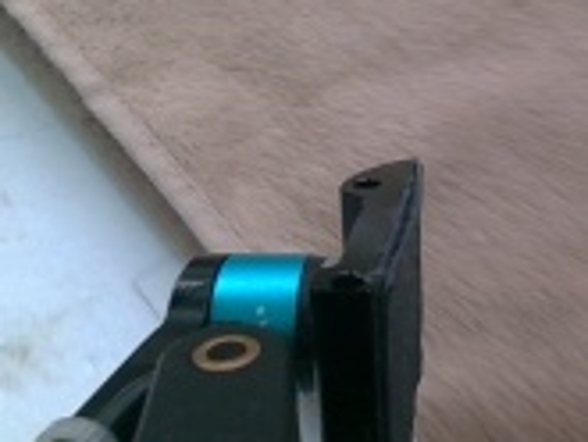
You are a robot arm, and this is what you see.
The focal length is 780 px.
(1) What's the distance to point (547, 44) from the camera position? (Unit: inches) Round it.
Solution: About 9 inches.
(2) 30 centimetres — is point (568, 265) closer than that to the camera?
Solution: Yes.
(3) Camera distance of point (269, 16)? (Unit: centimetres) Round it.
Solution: About 24 centimetres.
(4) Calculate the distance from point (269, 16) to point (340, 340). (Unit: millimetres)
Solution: About 179 millimetres.
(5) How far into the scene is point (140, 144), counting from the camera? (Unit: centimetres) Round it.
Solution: About 20 centimetres.
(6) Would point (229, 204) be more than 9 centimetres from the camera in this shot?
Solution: Yes.
